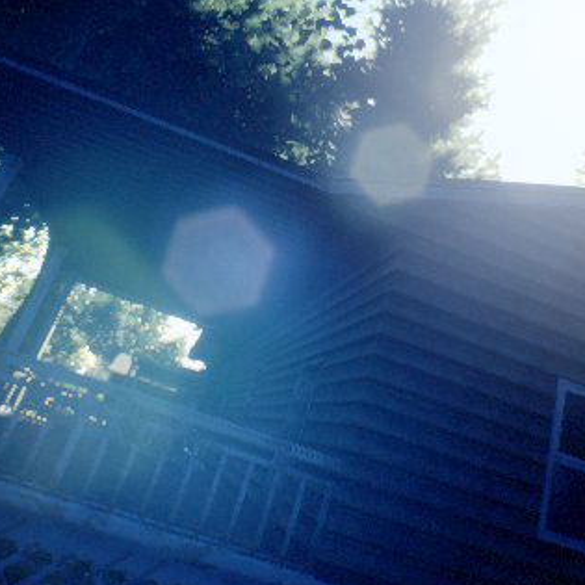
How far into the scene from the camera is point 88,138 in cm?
675

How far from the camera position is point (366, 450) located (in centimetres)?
596

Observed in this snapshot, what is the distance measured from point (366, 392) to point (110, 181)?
4433 millimetres

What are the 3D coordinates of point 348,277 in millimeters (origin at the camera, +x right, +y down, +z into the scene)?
(796, -256, 8365)

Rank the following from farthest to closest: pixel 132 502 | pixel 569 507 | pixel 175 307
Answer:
pixel 569 507 > pixel 175 307 > pixel 132 502

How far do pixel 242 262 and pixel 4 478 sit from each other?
509 cm

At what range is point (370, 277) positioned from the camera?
7236mm

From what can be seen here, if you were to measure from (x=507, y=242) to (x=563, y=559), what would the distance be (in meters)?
3.23

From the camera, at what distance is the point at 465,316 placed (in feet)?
21.1

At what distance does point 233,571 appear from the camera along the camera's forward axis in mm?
5599

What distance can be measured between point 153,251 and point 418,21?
15.8 metres

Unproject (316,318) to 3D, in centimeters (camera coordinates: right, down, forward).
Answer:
(40, 35, 949)

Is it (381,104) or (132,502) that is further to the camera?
(381,104)

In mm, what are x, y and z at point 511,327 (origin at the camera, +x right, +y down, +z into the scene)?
(2413, 349, 6539)

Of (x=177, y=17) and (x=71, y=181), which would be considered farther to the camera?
(x=177, y=17)

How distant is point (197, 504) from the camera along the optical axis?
896 cm

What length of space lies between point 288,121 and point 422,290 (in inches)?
697

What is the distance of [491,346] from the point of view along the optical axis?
6445mm

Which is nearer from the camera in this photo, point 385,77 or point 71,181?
point 71,181

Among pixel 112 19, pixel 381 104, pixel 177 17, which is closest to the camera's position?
pixel 381 104

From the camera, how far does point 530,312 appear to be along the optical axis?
6.62m

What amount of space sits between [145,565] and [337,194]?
145 inches

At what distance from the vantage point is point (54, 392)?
5517 millimetres
